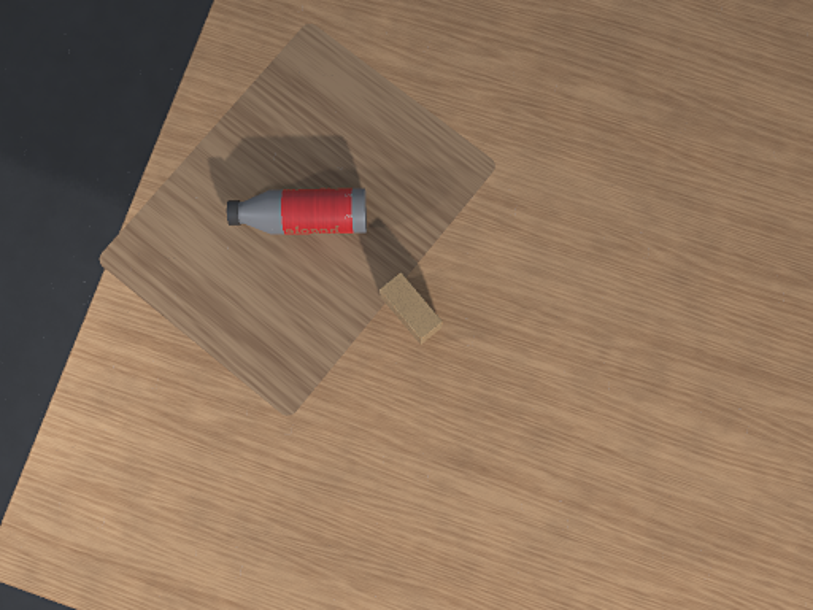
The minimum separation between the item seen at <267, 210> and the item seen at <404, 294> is 6.7 centimetres.
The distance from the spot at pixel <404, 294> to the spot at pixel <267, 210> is 18.8 centimetres.
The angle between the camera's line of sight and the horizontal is 79°.
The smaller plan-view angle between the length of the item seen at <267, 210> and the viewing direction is 89°.
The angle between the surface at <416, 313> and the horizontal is 0°.
